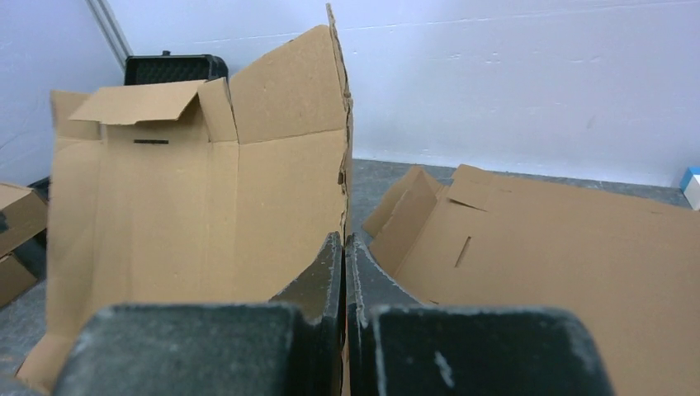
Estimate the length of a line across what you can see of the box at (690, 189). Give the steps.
Actual size ≈ 5.3 cm
Endpoints: (690, 167), (690, 205)
Size in the image = 205 − 167 = 38 px
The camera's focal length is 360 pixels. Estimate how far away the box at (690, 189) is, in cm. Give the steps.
Distance = focal length × actual size / size in the image = 360 × 5.3 / 38 = 50.2 cm
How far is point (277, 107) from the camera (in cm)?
26.3
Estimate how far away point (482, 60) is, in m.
0.54
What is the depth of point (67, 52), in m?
0.76
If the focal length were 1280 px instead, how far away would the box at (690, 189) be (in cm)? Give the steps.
Distance = focal length × actual size / size in the image = 1280 × 5.3 / 38 = 178.5 cm
